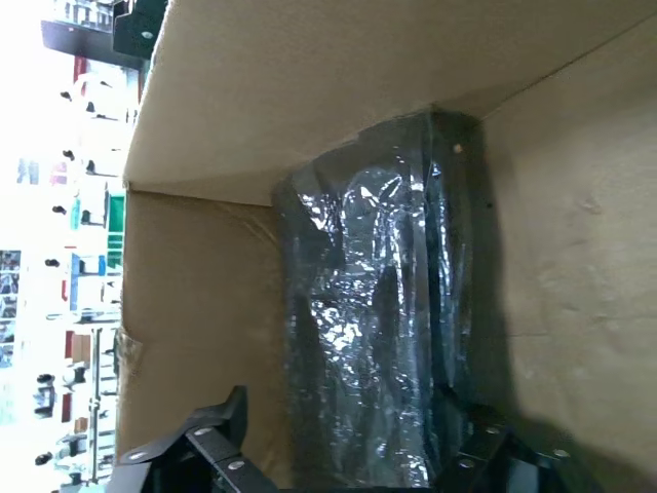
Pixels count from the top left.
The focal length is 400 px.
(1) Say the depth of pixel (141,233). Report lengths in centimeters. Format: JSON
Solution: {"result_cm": 26.6}
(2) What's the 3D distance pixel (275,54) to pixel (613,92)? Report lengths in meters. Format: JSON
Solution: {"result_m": 0.128}
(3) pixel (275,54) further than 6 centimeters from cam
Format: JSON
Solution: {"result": true}
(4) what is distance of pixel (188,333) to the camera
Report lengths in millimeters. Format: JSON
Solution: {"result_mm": 264}
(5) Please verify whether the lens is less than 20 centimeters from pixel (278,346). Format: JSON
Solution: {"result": false}
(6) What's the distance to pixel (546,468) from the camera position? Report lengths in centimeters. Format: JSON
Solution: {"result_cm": 12.2}
